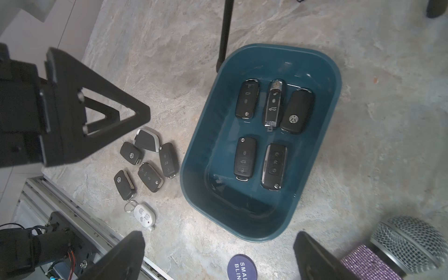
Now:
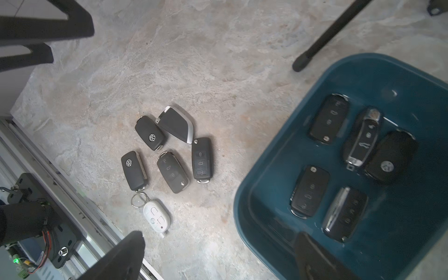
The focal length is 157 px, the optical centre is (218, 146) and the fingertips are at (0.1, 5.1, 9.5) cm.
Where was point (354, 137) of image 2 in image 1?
[266, 106]
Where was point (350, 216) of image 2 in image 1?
[275, 166]
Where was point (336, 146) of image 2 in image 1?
[259, 117]
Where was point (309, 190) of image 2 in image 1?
[243, 157]
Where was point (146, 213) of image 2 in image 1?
[136, 214]
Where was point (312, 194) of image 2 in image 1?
[245, 159]
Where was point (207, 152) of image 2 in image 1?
[169, 153]
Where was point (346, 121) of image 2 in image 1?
[260, 96]
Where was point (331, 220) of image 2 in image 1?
[263, 174]
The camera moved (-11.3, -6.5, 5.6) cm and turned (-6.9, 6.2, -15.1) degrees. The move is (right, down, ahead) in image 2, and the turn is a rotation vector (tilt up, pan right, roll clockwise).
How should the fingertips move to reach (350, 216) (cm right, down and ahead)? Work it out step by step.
Same point in image 1: (275, 166)
Lens distortion: small
Corrected for the turn = (275, 166) rotated by (6.9, -6.2, 15.1) degrees = (252, 158)
Shift in x = 252 - 350 = -98 px
Pixels from centre = 252 - 218 = 34 px
Depth = (focal length * move right - pixels from centre * move ahead) / shift = (157 * (-11.3) - 34 * 5.6) / (-98) = (-1774.1 - 190.4) / (-98) = -1964.5 / (-98) = 20.0 cm
Right of the camera ≈ 16.9 cm
Down from the camera ≈ 8.3 cm
Offset = (right, down, depth) - fingertips = (16.9, 8.3, 20.0) - (0.1, 5.1, 9.5) = (16.8, 3.2, 10.5) cm
Is that point where the fingertips would close? no
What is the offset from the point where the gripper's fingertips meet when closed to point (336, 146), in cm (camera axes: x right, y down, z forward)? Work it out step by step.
Same point in image 1: (259, 117)
Lens distortion: small
Corrected for the turn = (259, 117) rotated by (6.9, -6.2, 15.1) degrees = (251, 108)
Shift in x = 251 - 336 = -85 px
Pixels from centre = 251 - 218 = 33 px
Depth = (focal length * move right - pixels from centre * move ahead) / shift = (157 * (-11.3) - 33 * 5.6) / (-85) = (-1774.1 - 184.8) / (-85) = -1958.9 / (-85) = 23.0 cm
Right of the camera = (x - centre x) * depth / focal length = (336 - 218) * 23.0 / 157 = 17.3 cm
Down from the camera = (y - centre y) * depth / focal length = (146 - 146) * 23.0 / 157 = 0.0 cm
Offset = (right, down, depth) - fingertips = (17.3, 0.0, 23.0) - (0.1, 5.1, 9.5) = (17.2, -5.1, 13.5) cm
Is that point where the fingertips would close? no
